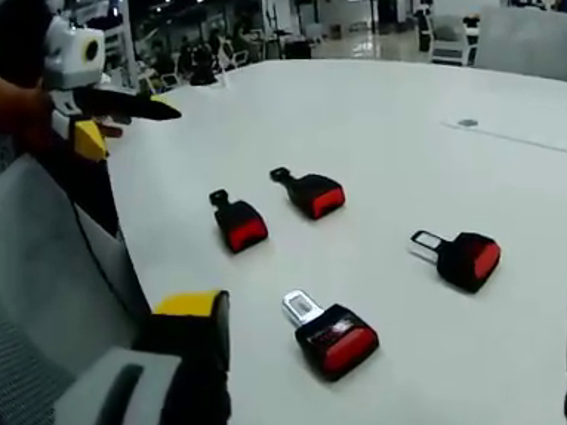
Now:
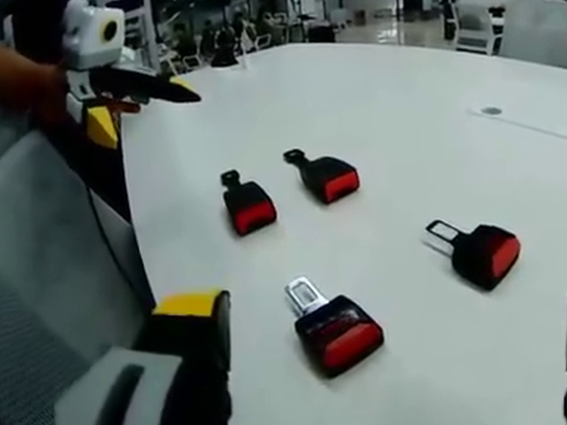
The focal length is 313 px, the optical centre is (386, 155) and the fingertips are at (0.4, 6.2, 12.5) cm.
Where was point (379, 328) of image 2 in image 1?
[374, 332]
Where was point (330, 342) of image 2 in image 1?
[328, 348]
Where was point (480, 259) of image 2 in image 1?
[463, 265]
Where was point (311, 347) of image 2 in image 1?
[311, 354]
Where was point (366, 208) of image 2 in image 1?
[352, 221]
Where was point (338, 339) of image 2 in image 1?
[336, 345]
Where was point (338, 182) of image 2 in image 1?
[324, 199]
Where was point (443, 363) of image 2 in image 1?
[436, 363]
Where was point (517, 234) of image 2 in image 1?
[496, 239]
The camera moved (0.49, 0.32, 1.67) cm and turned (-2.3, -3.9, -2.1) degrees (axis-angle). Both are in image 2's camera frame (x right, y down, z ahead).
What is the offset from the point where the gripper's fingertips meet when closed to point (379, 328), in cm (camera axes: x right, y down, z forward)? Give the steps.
In image 1: (374, 332)
Lens distortion: too large to triangulate
Estimated depth ≈ 18.6 cm
Right of the camera ≈ -0.4 cm
Down from the camera ≈ 11.5 cm
From the fingertips = (right, down, depth) - fingertips = (-0.4, 11.5, 18.6) - (0.4, 6.2, 12.5) = (-0.8, 5.3, 6.1) cm
If I closed now, would that point be between the fingertips? no
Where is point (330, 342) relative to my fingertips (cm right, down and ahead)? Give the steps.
In image 1: (328, 348)
Lens distortion: too large to triangulate
Estimated depth ≈ 17.0 cm
Right of the camera ≈ -3.6 cm
Down from the camera ≈ 11.8 cm
From the fingertips = (right, down, depth) - fingertips = (-3.6, 11.8, 17.0) - (0.4, 6.2, 12.5) = (-4.0, 5.6, 4.5) cm
If I closed now, would that point be between the fingertips? no
